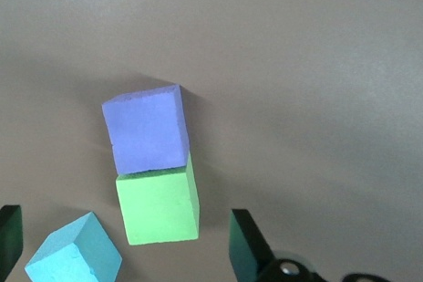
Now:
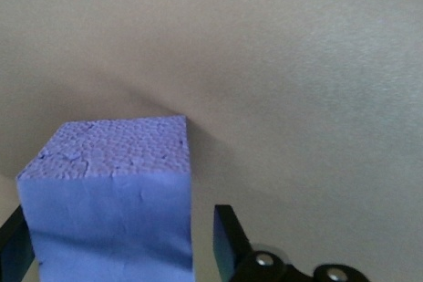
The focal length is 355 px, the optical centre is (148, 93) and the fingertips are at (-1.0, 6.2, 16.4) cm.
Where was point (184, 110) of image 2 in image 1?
[178, 84]
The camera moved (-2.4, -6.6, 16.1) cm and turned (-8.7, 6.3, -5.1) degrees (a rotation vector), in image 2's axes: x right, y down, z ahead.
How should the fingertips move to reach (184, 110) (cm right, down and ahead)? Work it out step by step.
In image 1: (178, 84)
Lens distortion: small
Without the rotation = (178, 84) rotated by (8.7, -6.3, 5.1) degrees = (142, 31)
Parallax in y = 31 - 110 = -79 px
Pixels from centre = 31 - 93 = -62 px
Depth = (focal length · move down - pixels from centre · move ahead) / parallax = (355 · (-6.6) - (-62) · 16.1) / (-79) = (-2343 - (-998.2)) / (-79) = -1344.8 / (-79) = 17.0 cm
Right of the camera = (x - centre x) · depth / focal length = (184 - 148) · 17.0 / 355 = 1.7 cm
Down from the camera = (y - centre y) · depth / focal length = (110 - 93) · 17.0 / 355 = 0.8 cm
Offset = (right, down, depth) - fingertips = (1.7, 0.8, 17.0) - (-1.0, 6.2, 16.4) = (2.7, -5.4, 0.6) cm
Between the fingers? no
